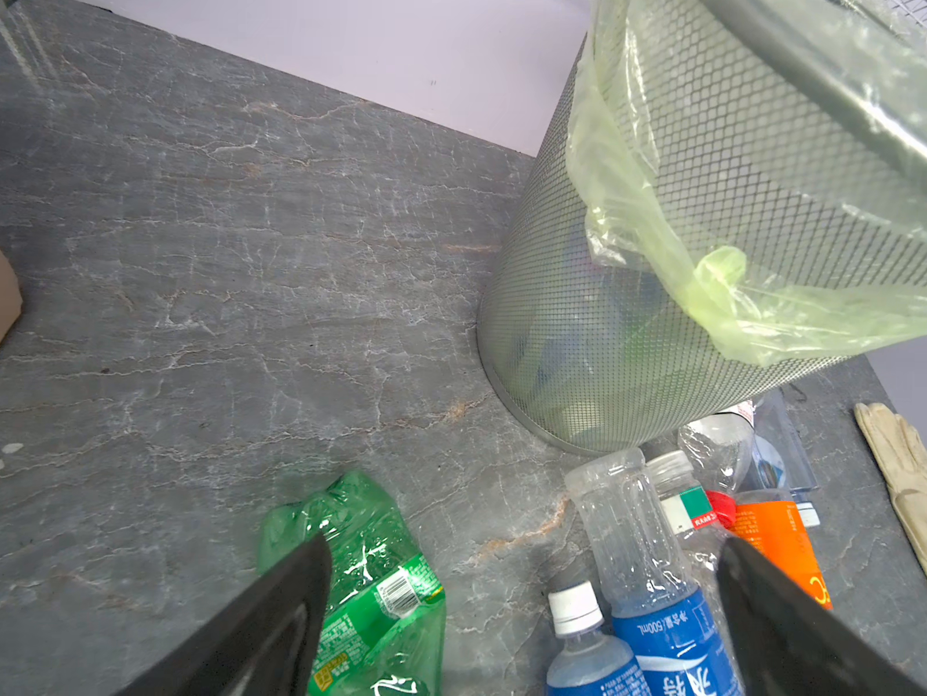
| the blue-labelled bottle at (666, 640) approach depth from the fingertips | 8 centimetres. |
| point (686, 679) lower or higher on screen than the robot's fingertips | Lower. |
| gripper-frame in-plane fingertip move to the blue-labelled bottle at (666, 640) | Right 10 centimetres, down 18 centimetres. |
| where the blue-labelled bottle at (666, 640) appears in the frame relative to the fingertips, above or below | Below. |
